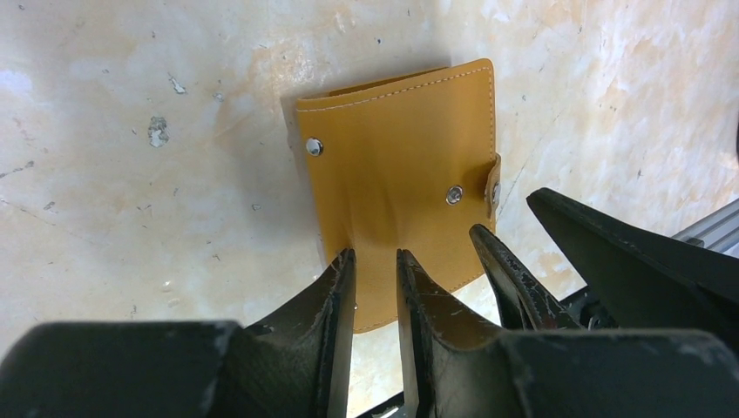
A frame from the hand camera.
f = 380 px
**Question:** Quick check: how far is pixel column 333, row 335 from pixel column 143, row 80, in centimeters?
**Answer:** About 9.0 centimeters.

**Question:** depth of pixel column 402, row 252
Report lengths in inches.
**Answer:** About 5.6 inches.

